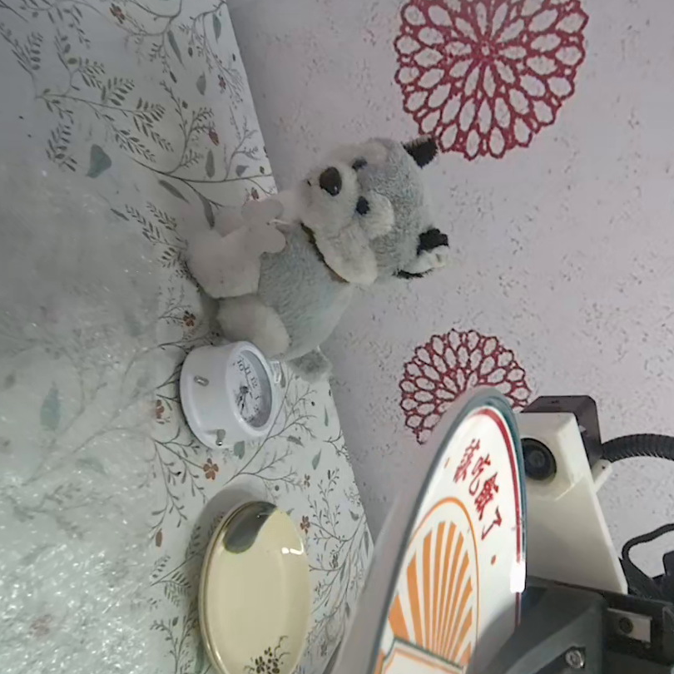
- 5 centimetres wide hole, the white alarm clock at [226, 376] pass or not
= No.
